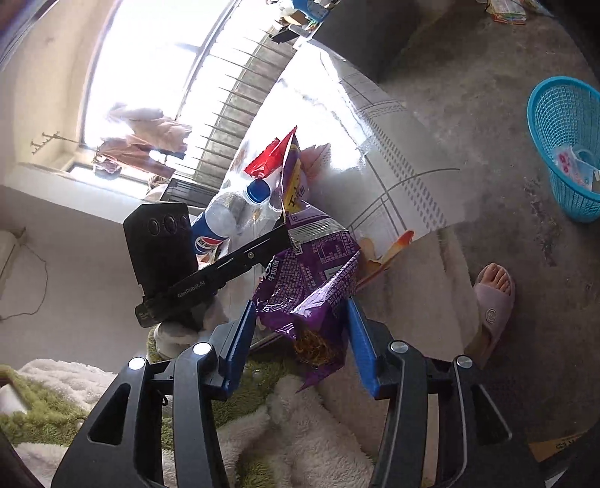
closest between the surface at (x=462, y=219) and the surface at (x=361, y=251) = the surface at (x=462, y=219)
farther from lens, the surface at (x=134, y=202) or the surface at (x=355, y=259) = the surface at (x=134, y=202)
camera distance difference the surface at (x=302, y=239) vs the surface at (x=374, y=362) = 7.1 cm
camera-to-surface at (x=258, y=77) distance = 186.9 cm
